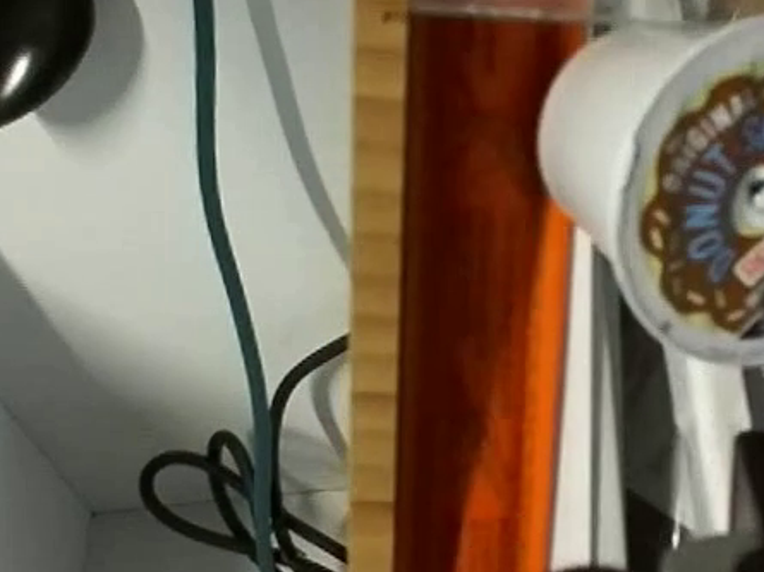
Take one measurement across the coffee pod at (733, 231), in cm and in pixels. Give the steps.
True size ≈ 5.0 cm
Opposite edges: (716, 29), (745, 364)
Apparent size = √((745 − 716)² + (364 − 29)²) = 336 px
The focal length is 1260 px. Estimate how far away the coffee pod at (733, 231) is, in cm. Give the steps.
Depth = focal length × true size / apparent size = 1260 × 5.0 / 336 = 18.8 cm
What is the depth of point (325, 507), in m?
0.875
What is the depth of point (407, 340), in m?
0.204
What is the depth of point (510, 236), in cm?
21.7
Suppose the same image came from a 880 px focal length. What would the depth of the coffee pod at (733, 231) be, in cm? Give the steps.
Depth = focal length × true size / apparent size = 880 × 5.0 / 336 = 13.1 cm
